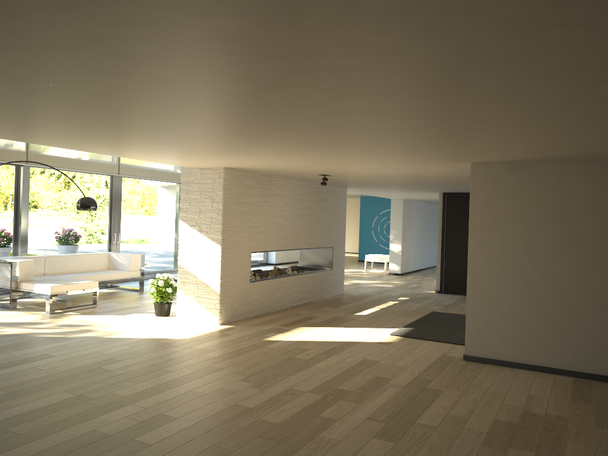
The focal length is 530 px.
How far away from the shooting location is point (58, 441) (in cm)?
306

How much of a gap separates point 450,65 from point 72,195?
865cm

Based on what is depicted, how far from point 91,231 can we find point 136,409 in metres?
6.78

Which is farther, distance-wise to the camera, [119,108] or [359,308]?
[359,308]

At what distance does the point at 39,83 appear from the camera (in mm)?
2555

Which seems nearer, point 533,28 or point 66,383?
point 533,28

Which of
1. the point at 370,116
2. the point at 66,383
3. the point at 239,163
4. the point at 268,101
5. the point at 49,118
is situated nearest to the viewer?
the point at 268,101

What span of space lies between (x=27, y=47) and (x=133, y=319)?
204 inches

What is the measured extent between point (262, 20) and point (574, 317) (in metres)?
4.28

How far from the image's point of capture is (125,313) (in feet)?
23.2

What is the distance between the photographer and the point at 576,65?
2.01 m

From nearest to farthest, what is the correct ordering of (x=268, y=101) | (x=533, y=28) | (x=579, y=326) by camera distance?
(x=533, y=28) → (x=268, y=101) → (x=579, y=326)

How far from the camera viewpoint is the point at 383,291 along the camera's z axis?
33.3 ft

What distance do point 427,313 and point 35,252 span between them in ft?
21.1

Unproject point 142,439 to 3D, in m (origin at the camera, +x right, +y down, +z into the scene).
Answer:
(-0.96, 1.30, 3.13)

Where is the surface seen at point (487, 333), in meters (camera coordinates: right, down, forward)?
(1.77, 1.08, 5.09)

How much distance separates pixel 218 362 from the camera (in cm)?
483

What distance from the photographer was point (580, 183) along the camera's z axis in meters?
4.72

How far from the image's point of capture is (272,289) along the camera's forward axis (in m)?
7.54

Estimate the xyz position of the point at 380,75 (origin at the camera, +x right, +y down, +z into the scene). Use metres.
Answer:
(0.32, -0.62, 2.22)

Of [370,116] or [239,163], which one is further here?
[239,163]

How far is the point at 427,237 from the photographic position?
15484 millimetres

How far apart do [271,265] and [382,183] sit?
738cm
